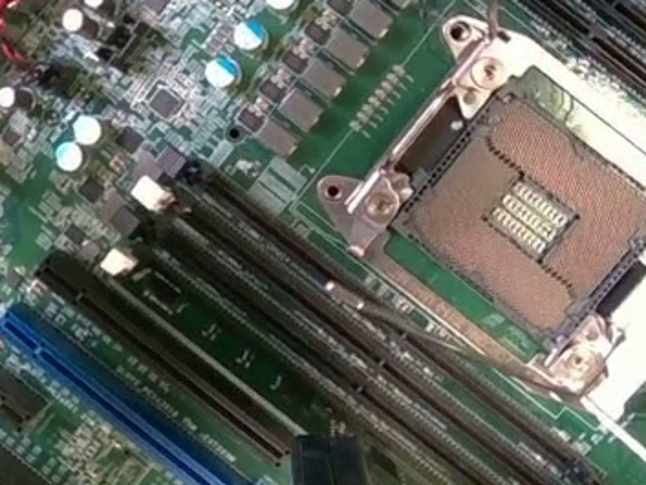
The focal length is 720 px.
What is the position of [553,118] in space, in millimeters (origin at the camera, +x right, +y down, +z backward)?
(63, -34, -200)

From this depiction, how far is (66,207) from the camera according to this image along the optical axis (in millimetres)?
209

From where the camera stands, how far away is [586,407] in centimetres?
20.0

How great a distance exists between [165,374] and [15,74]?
0.321ft

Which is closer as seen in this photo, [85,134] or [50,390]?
[85,134]

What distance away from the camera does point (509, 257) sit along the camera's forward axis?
207 millimetres

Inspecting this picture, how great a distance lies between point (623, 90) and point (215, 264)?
123mm

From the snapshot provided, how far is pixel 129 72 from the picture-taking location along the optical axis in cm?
20.2

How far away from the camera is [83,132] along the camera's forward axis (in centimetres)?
19.7

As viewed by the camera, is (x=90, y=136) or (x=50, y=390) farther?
(x=50, y=390)

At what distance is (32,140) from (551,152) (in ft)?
0.489

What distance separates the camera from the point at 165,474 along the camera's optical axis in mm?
221

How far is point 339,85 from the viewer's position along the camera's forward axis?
19.6 cm

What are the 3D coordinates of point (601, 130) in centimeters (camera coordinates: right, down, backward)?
(7.7, -3.1, -20.3)

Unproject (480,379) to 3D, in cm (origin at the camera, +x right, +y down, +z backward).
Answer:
(4.4, 3.9, -21.3)

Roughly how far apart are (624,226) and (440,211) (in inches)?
1.99

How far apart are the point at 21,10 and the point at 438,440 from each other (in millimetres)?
170

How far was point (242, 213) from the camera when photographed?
0.662 ft

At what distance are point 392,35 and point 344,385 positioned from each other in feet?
0.327

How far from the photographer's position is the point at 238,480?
216 millimetres
